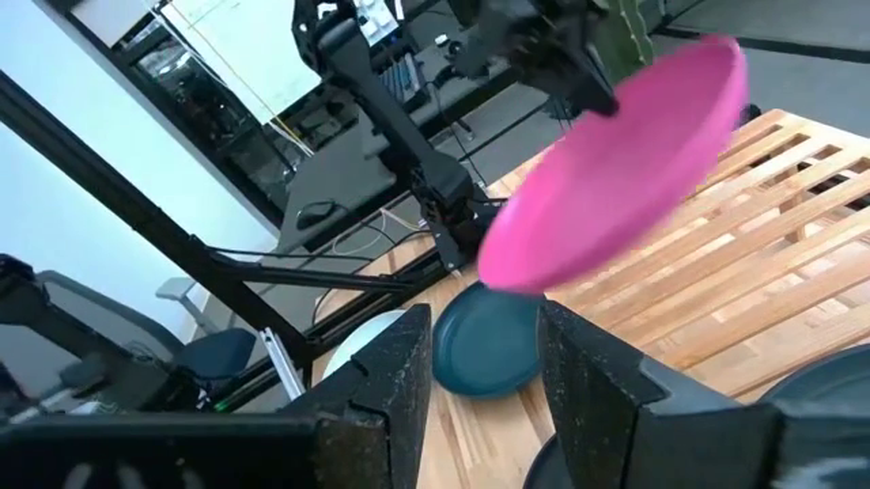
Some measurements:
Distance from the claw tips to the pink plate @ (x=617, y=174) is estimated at 22.2cm.
